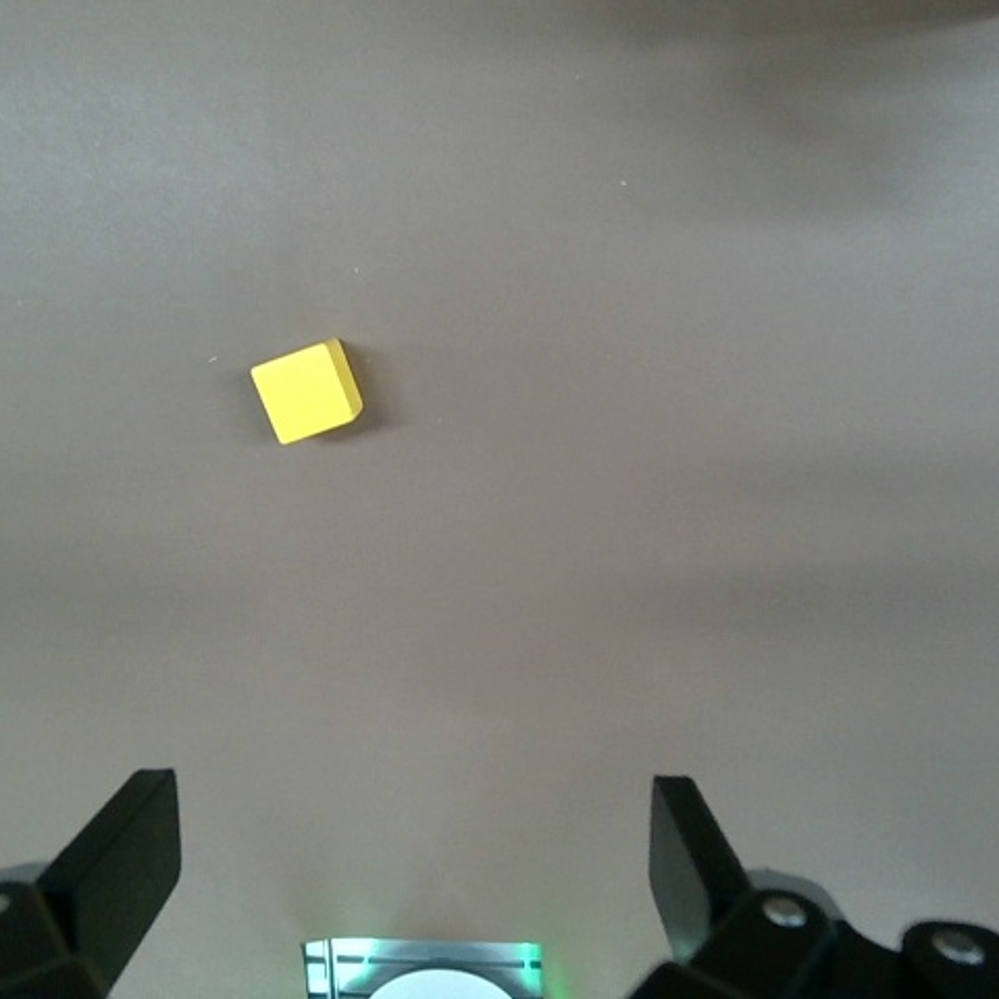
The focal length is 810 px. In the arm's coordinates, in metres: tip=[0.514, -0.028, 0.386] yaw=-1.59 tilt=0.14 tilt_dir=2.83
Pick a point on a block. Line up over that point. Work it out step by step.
Block: pixel (306, 386)
Going straight down, the gripper lands at: (476, 446)
Error right in the picture ≈ -0.100 m
Error up in the picture ≈ 0.047 m
Picture right, in the arm's axes = (cos(yaw), sin(yaw)) = (cos(-1.59), sin(-1.59)) = (-0.019, -1.000)
Picture up, in the arm's axes = (-sin(yaw), cos(yaw)) = (1.000, -0.019)
Move = error right · picture right + error up · picture up = -0.100 · (-0.019, -1.000) + 0.047 · (1.000, -0.019) = (0.049, 0.099) m
New position = tip + move = (0.514, -0.028) + (0.049, 0.099) = (0.563, 0.071) m
Length of the move = √(0.049² + 0.099²) = 0.110 m
Lined up before the move (within 0.02 m)? 0.110 ≥ 0.02, so no
